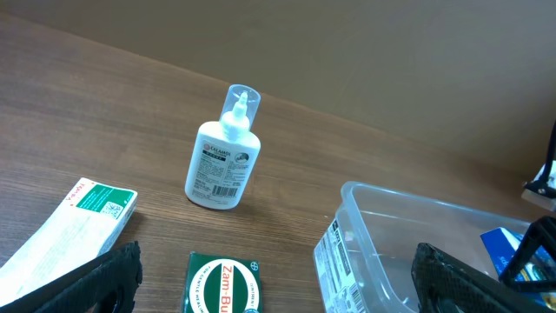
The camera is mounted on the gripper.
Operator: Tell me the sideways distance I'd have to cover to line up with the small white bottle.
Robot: Left: 48 millimeters
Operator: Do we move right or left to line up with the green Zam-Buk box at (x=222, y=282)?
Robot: Left
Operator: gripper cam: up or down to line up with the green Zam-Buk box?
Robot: Down
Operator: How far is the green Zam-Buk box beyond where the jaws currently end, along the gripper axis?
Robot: 87 millimeters
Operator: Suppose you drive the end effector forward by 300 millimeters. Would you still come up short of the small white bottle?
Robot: Nope
